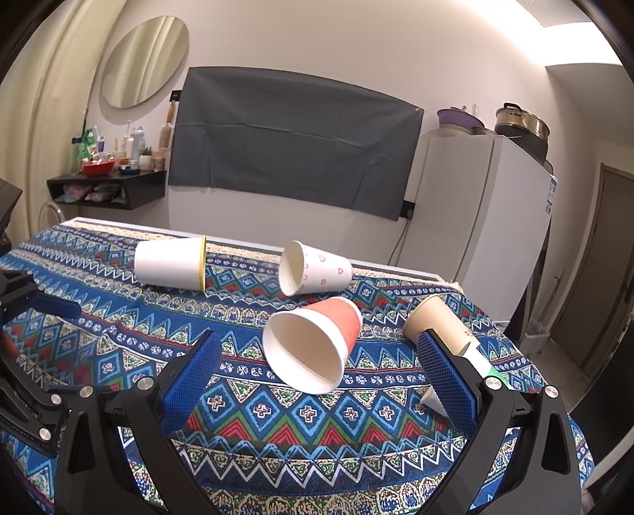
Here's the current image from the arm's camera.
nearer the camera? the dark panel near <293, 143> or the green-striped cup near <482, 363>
The green-striped cup, it seems.
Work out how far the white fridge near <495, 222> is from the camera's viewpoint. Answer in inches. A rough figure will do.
Around 26 in.
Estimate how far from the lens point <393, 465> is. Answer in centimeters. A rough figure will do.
Point <393, 465> sits about 13 cm away.
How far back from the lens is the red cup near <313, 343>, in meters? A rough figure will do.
Roughly 0.19 m.
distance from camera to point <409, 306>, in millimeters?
Looks like 344 mm.
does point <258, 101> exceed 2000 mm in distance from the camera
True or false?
False.
